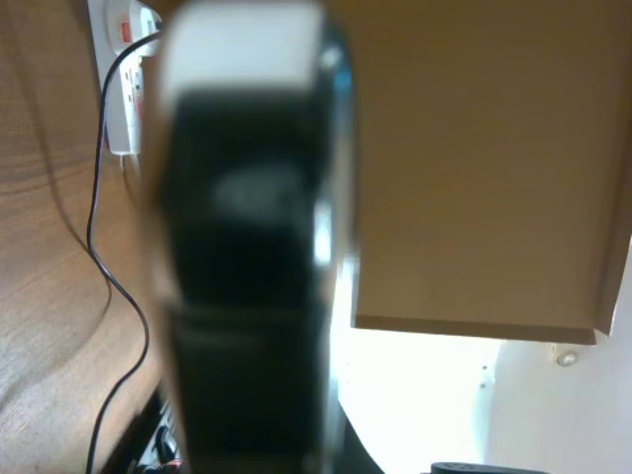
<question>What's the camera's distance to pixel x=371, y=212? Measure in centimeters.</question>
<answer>86.1 cm.</answer>
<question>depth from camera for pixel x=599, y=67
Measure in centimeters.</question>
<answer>74.9 cm.</answer>
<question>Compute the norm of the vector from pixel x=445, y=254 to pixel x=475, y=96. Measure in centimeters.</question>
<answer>30.3 cm.</answer>
